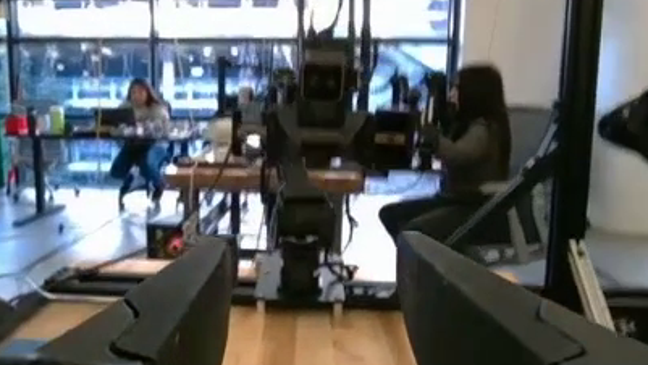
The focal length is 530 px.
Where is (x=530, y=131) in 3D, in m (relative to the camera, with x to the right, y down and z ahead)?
(1.030, -0.258, 2.736)

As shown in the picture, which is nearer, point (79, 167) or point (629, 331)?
point (629, 331)

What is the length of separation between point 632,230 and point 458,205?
1.821m

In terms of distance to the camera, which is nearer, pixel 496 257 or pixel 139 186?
pixel 496 257

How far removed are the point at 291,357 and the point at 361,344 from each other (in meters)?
0.094

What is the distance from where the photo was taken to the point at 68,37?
449.0 centimetres

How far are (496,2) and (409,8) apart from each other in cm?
69.6

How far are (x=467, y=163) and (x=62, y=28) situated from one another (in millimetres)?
3805

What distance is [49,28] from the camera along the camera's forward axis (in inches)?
176.37

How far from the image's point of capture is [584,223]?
766mm

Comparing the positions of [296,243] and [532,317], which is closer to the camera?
[532,317]

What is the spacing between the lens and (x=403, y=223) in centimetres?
266.1

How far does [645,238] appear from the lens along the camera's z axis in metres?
3.799

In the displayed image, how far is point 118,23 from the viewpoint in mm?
4506

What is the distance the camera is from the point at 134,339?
0.201 ft

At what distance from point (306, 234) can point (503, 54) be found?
13.037 feet

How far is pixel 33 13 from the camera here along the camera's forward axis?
4461 millimetres

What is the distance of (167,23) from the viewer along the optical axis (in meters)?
4.490

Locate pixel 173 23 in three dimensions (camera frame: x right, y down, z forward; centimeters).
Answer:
(-133.5, -141.1, 448.7)

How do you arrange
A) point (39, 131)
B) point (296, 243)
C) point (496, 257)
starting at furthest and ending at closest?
point (39, 131) > point (496, 257) > point (296, 243)

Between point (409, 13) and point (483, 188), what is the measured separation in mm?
2368

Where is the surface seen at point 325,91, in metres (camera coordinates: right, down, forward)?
(0.000, -0.096, 0.550)

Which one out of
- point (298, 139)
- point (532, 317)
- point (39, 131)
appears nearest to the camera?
point (532, 317)
